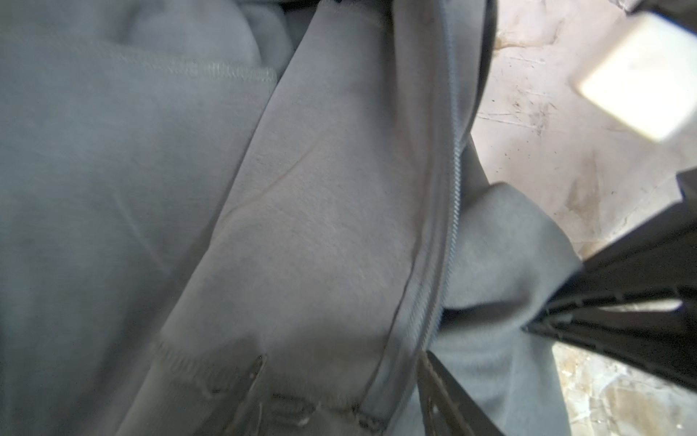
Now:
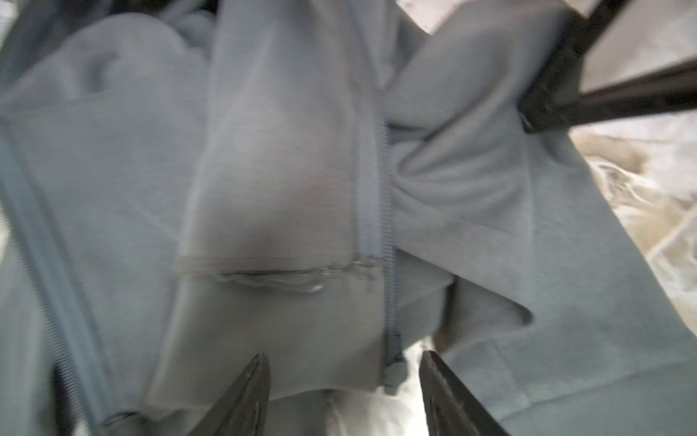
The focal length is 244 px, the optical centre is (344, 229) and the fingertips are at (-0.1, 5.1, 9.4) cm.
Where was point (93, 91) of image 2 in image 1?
[122, 39]
